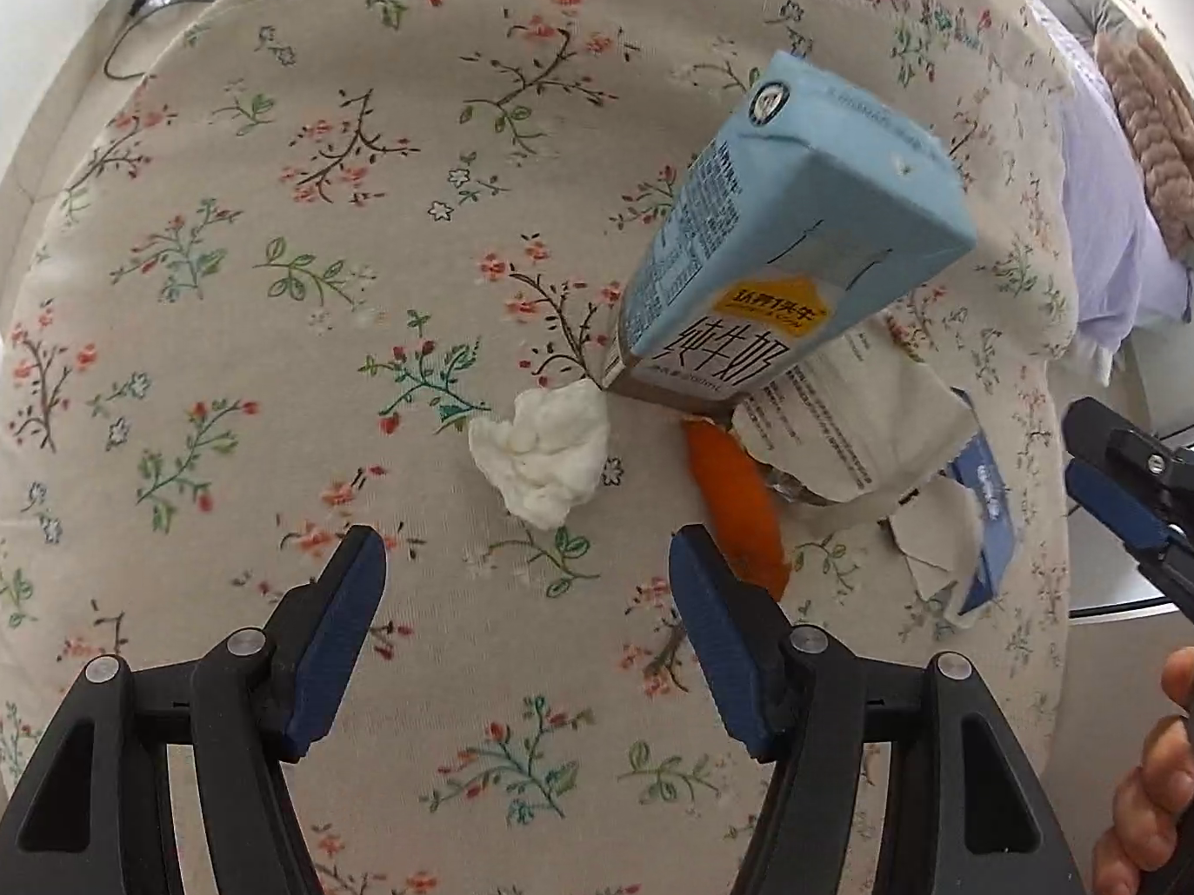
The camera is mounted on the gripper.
- Suppose the torn white wrapper gets towed away from the crumpled white tissue. Which side of the torn white wrapper is at the front, left or right?
= right
- After turning the printed photo 360 degrees, which side of the torn white wrapper is the crumpled white tissue on, left or right?
= left
